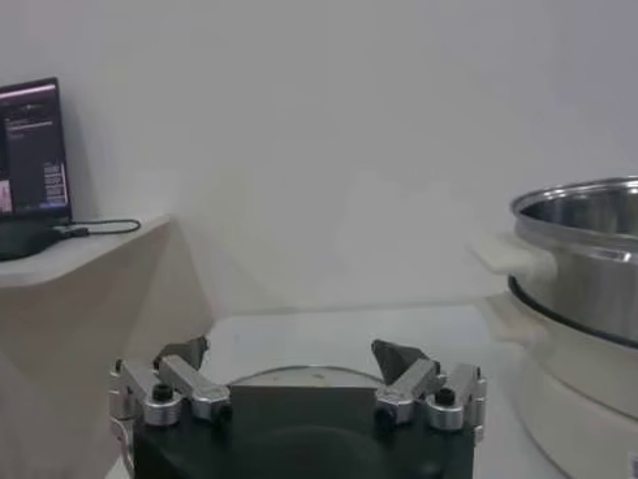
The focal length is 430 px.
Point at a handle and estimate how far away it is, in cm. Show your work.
Position in the image: (505, 255)
Edge pixels: (470, 250), (554, 259)
Size in pixels = √((554 − 470)² + (259 − 250)²) = 84 px
Physical size ≈ 6.8 cm
Depth = focal length × physical size ÷ size in pixels = 430 × 6.8 ÷ 84 = 34.8 cm
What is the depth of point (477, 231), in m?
0.70
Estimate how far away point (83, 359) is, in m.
0.90
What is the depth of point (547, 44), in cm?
62.6
